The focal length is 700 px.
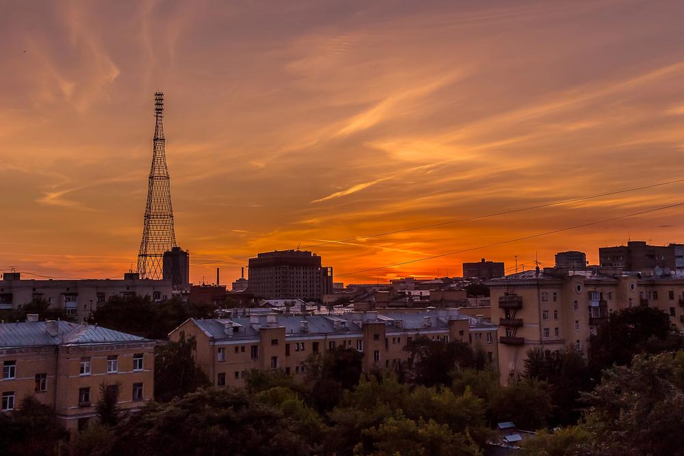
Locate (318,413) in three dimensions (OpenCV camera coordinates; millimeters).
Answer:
(-1853, 14606, 55156)

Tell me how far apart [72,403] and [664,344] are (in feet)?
176

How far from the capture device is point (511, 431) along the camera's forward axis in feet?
178

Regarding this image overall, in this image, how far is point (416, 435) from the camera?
4069 centimetres

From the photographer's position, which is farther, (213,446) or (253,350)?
(253,350)

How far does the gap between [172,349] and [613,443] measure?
4565 cm

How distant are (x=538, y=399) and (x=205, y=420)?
31091mm

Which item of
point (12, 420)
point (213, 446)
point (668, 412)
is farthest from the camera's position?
point (12, 420)

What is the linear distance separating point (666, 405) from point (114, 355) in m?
40.9

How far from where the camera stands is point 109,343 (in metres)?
53.7

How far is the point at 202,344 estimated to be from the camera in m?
69.0

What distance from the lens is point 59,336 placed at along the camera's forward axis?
54281mm

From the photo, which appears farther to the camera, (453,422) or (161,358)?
(161,358)

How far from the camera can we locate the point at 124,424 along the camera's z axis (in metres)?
38.1

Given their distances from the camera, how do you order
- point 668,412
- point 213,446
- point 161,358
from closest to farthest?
point 668,412, point 213,446, point 161,358

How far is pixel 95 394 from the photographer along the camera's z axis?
52.5 meters

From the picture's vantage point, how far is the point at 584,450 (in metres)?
29.2

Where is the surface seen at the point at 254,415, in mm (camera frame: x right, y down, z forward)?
(-4602, 9812, 36781)

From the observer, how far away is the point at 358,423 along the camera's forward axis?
4566 cm

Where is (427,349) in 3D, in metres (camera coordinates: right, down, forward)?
(9.34, 13.17, 76.44)

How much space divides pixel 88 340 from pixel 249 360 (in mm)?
20529

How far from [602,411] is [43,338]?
4126 centimetres

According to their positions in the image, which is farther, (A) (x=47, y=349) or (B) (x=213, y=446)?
(A) (x=47, y=349)
